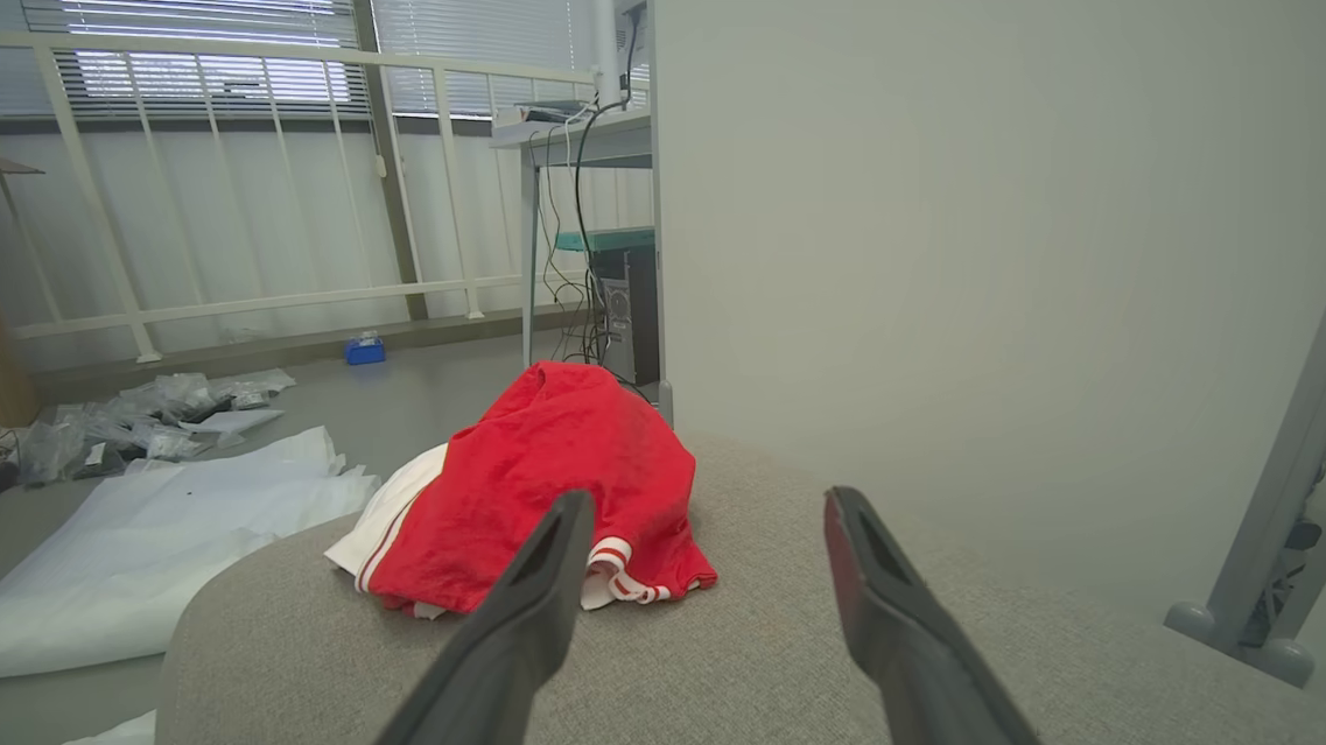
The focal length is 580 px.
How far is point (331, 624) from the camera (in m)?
0.34
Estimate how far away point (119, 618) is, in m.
0.79
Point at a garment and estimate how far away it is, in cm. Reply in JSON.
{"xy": [568, 434], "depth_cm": 36.4}
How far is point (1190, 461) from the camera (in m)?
0.51
